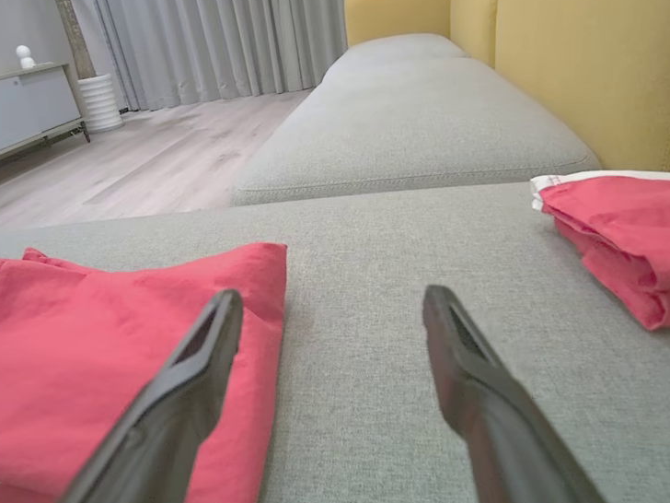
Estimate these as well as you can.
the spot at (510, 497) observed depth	63 mm
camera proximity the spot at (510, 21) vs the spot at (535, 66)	the spot at (535, 66)
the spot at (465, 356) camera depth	87 mm
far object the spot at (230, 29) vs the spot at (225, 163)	the spot at (230, 29)
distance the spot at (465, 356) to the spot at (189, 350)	54 mm
